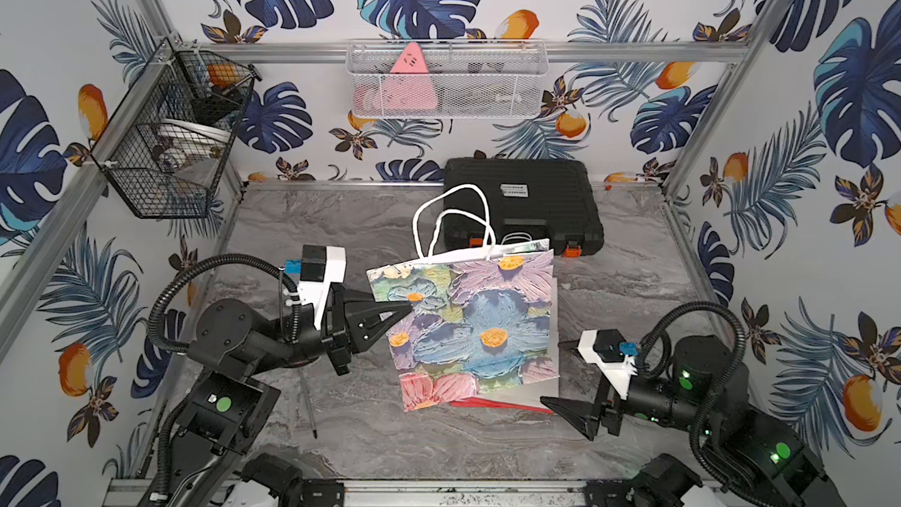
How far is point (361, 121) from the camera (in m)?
1.131
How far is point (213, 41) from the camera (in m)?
0.951
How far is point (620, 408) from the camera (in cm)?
58.1
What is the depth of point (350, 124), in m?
1.131
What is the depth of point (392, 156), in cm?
121.7
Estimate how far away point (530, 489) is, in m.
0.791
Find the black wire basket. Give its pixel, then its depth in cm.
(165, 153), 85.0 cm
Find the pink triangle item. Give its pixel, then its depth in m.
(409, 86), 0.908 m
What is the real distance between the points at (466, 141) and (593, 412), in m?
0.781
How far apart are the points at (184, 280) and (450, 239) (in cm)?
70.2
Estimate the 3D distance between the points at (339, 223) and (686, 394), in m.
0.853
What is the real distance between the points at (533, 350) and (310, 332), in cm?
30.2
